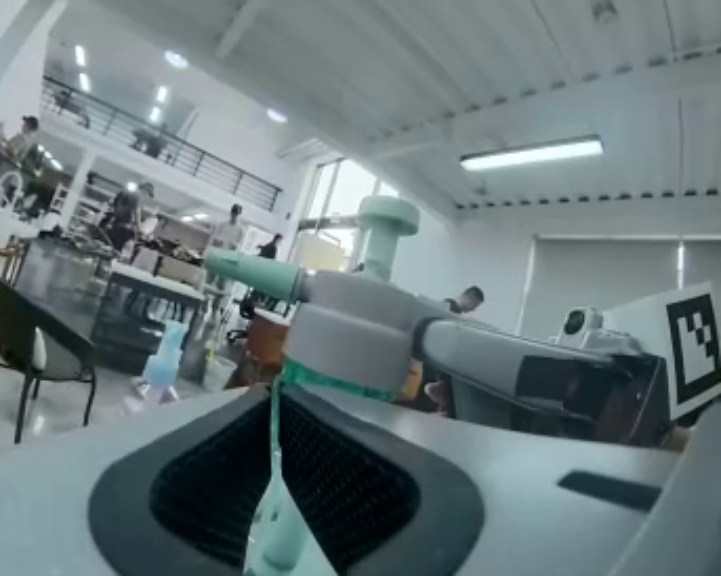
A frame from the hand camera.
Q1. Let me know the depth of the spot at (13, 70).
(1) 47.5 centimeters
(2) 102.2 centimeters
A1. (2) 102.2 centimeters

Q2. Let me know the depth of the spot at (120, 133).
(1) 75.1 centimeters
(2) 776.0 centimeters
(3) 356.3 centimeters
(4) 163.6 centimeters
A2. (3) 356.3 centimeters

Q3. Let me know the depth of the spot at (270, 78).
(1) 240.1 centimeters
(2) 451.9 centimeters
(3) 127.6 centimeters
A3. (1) 240.1 centimeters

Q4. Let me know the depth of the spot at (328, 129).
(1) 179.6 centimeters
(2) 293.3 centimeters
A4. (2) 293.3 centimeters

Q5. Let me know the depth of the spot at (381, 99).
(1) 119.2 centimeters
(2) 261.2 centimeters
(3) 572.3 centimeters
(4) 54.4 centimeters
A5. (2) 261.2 centimeters

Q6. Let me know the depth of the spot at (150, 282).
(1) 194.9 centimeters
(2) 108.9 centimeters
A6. (1) 194.9 centimeters

